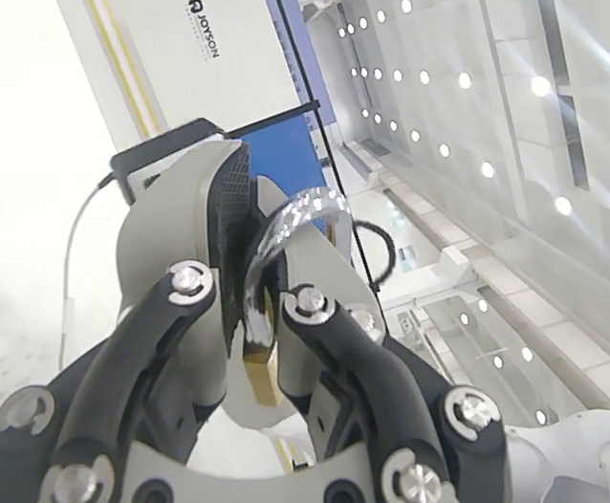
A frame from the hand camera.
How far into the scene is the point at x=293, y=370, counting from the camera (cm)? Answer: 9.9
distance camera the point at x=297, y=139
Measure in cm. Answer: 274.6
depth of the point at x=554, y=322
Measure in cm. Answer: 515.9
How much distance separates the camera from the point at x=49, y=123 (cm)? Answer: 46.5
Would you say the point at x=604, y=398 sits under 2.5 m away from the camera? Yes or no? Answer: No
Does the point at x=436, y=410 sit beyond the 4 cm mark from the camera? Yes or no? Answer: Yes
